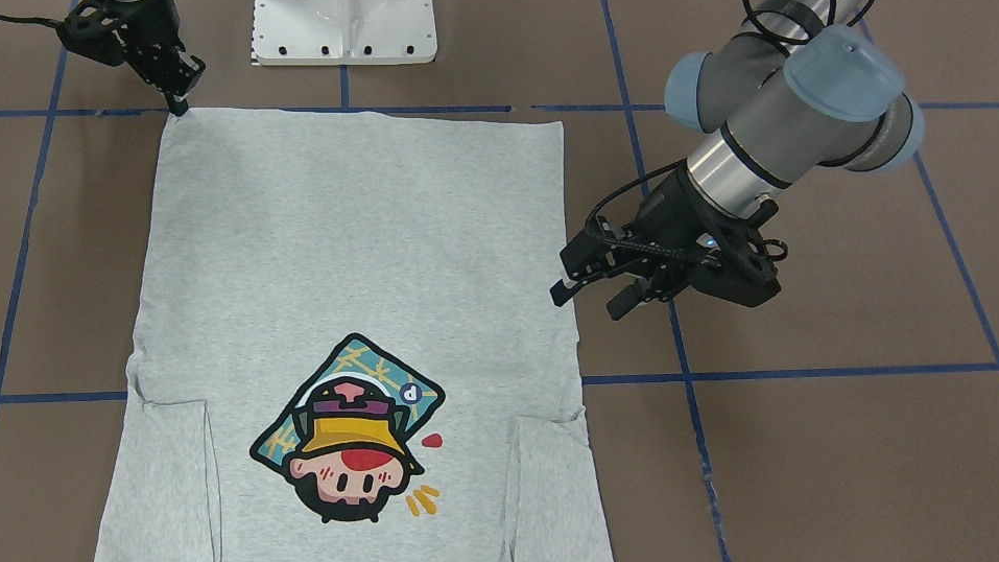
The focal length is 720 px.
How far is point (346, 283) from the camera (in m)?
0.884
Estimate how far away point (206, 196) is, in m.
0.927
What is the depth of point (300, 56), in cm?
102.1
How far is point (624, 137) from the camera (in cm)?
100.6
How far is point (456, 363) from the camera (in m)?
0.847
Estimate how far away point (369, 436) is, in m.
0.807
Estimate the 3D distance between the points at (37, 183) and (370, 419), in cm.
52.9
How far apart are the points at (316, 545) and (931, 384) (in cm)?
75.5
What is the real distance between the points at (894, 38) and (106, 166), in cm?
117.6
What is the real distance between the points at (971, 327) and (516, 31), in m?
0.713
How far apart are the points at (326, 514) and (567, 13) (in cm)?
80.8
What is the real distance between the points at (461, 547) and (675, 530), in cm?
23.5
